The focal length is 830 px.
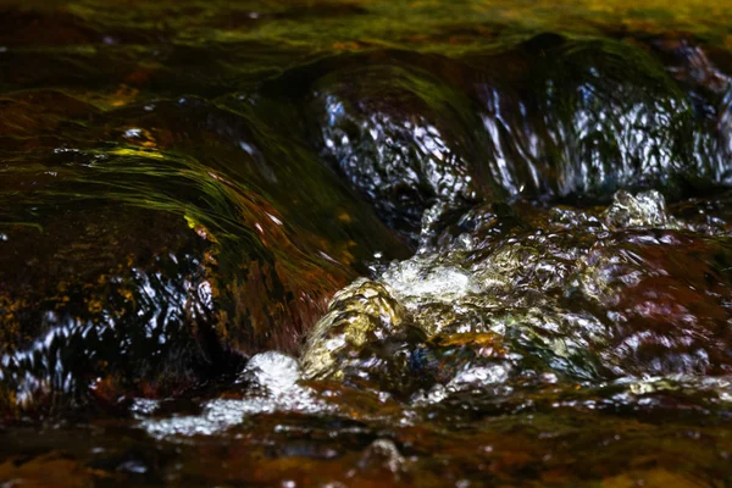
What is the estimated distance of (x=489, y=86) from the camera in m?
5.34

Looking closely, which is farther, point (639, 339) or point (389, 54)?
point (389, 54)

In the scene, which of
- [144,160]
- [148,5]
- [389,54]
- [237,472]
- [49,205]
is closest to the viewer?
[237,472]

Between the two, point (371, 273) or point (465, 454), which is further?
point (371, 273)

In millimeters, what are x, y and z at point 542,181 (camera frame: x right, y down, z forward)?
(1099, -392, 5145)

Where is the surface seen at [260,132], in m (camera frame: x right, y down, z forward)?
(-0.54, -0.58, 4.25)

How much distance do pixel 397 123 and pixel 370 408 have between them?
261cm

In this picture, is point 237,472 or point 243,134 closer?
point 237,472

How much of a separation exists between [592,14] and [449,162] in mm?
3534

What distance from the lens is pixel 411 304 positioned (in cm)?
313

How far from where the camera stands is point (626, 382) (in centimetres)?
244

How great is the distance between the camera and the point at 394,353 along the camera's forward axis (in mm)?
2604

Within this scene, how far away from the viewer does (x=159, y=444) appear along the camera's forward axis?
197 centimetres

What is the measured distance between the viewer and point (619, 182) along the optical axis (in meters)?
5.36

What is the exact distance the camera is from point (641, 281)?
3197 mm

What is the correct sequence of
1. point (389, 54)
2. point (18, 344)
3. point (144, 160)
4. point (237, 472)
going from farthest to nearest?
point (389, 54)
point (144, 160)
point (18, 344)
point (237, 472)

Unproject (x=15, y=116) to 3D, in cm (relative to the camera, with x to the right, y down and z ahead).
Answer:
(-154, -56, 362)

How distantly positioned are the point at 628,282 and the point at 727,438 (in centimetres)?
120

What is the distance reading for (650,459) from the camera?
188 cm

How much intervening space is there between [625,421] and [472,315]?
2.94 ft

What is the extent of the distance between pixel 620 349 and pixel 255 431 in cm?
143

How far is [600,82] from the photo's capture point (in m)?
5.52

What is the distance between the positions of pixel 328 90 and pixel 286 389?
278 cm
